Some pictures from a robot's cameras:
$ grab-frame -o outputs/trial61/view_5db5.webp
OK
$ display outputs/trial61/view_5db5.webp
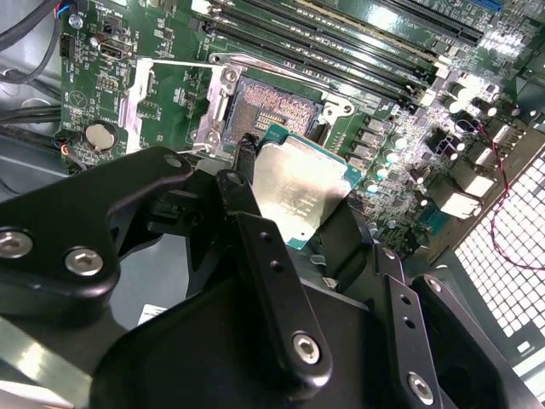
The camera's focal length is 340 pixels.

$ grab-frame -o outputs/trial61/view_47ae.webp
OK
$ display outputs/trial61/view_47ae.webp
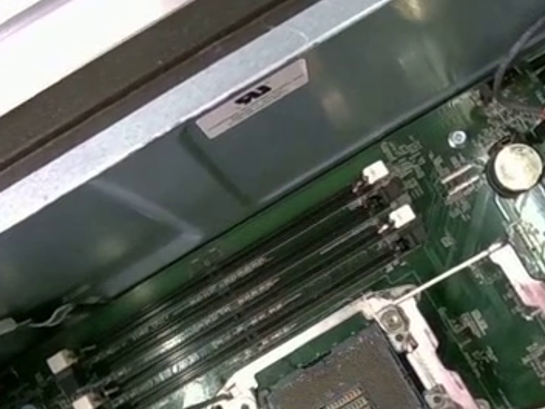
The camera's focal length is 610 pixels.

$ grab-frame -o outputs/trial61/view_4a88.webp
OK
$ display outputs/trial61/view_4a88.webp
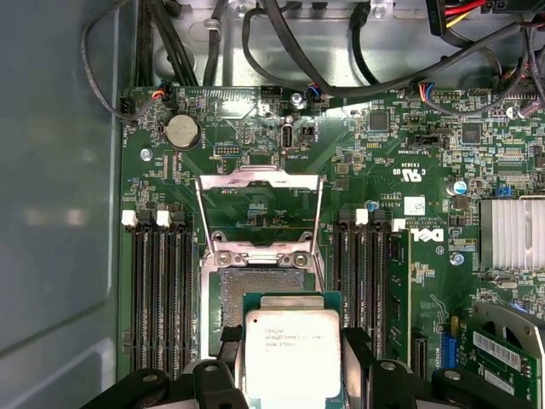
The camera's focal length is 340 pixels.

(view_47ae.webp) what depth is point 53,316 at 24.2 centimetres
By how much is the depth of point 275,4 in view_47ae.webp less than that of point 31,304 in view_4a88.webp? 2.2 centimetres
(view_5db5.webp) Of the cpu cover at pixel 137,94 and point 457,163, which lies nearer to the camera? the cpu cover at pixel 137,94
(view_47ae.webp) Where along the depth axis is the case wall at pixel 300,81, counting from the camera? 15.7 centimetres
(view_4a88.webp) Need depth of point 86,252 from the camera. 18.2 centimetres
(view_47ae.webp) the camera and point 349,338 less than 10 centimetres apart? nope
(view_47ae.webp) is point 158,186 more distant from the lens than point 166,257 nope
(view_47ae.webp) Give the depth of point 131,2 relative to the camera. 30.8 centimetres
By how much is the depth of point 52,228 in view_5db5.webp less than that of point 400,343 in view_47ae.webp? 18.0 centimetres
